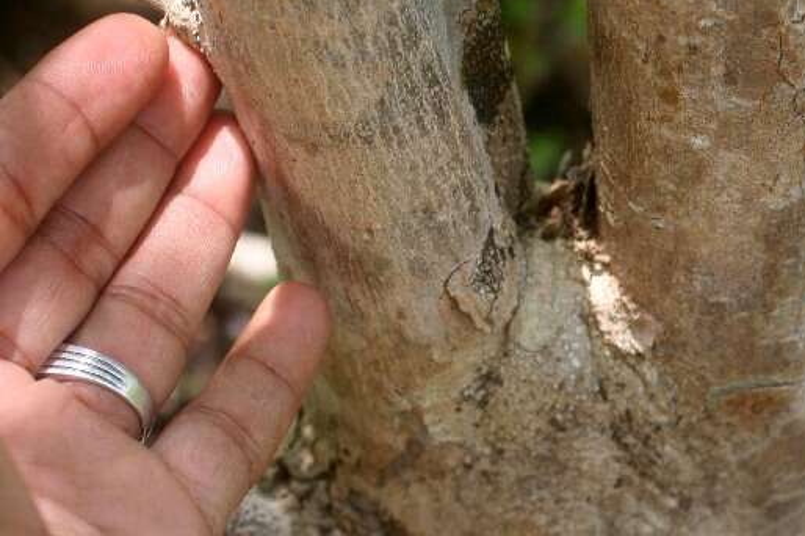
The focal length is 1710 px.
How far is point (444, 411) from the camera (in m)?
0.312
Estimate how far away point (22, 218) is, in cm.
30.1
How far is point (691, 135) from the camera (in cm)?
27.7
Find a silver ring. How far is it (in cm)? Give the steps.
Pixel: (104, 378)
Edge pixels: (55, 351), (152, 409)
Size in pixels = sqrt((152 - 55)^2 + (409 - 351)^2) = 113 px
Real size: about 2.0 cm
Depth = focal length * real size / size in pixels = 1710 * 2.0 / 113 = 30.3 cm
